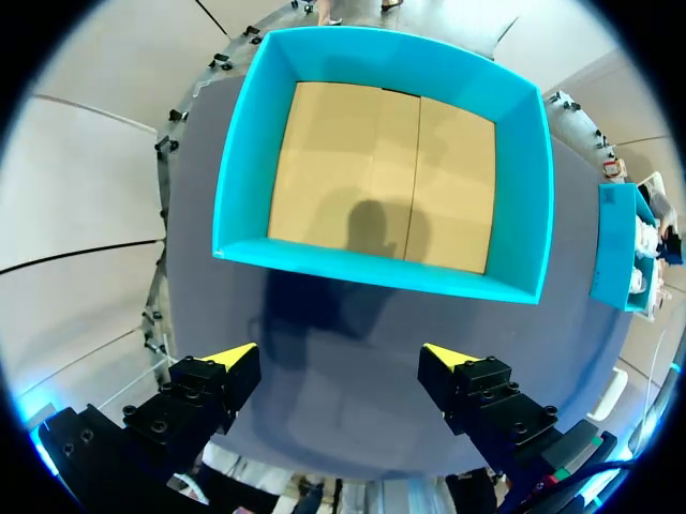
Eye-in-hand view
does point (x=267, y=240) sit closer to the lens than point (x=257, y=148) does
True or false? -> false
What depth would a depth sensor at the camera report for point (x=448, y=137)? Reply in plain English. -> The distance from the camera to point (x=448, y=137) comes out to 0.296 meters.
What depth would a depth sensor at the camera report for point (x=278, y=356)? Reply in plain English. -> From the lens, point (x=278, y=356) is about 0.377 meters away.
Next: point (x=286, y=176) or point (x=323, y=448), which is closer to the camera? Reply in plain English. -> Of the two, point (x=286, y=176) and point (x=323, y=448), the one nearest the camera is point (x=286, y=176).
In this picture, how far from the camera is point (x=402, y=334)? Reply in plain English. -> The range from the camera to point (x=402, y=334) is 0.353 meters.
